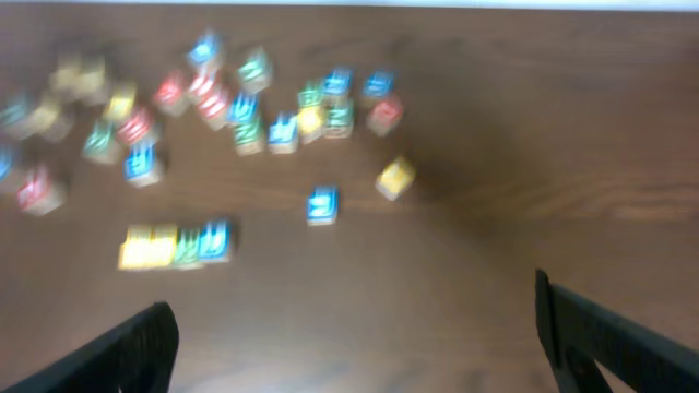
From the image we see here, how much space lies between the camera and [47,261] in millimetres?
437

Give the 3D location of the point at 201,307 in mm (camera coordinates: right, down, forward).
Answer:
(-172, 134, 420)

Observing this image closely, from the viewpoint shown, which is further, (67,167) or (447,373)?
(67,167)

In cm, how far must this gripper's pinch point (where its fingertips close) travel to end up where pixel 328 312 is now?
34.1

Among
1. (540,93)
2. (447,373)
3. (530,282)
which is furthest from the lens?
(540,93)

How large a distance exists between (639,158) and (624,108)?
0.263 ft

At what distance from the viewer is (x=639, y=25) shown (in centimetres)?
56.0

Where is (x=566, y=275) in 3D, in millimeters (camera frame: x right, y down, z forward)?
(271, 99, 432)

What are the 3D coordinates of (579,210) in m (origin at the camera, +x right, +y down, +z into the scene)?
(0.305, 0.020, 0.460)

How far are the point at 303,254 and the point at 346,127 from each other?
175 mm

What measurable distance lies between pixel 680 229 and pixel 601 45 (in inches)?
11.67

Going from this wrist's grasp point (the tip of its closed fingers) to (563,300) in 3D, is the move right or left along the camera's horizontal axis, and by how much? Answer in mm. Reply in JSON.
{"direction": "right", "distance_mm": 52}

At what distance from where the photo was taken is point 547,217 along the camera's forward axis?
0.456 m

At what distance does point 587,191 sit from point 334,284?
0.356 m

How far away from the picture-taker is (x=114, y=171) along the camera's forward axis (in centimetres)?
47.6

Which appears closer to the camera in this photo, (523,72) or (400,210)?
(400,210)

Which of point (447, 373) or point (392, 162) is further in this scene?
point (392, 162)

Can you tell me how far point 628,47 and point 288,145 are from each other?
1.794 feet

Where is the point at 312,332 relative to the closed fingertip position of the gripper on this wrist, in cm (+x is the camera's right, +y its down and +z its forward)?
(-3.8, 12.5, 31.6)

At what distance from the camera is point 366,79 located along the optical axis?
1.721 feet

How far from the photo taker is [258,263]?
1.433 ft

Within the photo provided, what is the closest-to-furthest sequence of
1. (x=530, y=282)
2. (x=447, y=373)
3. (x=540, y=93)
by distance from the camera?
(x=447, y=373) → (x=530, y=282) → (x=540, y=93)

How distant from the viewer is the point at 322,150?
0.487 m

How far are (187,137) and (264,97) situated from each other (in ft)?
0.399

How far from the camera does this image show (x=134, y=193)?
0.466 m

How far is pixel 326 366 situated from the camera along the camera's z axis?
0.399 meters

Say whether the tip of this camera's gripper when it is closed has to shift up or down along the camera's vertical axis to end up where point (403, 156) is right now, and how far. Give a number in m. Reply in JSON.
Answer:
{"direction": "up", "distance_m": 0.087}
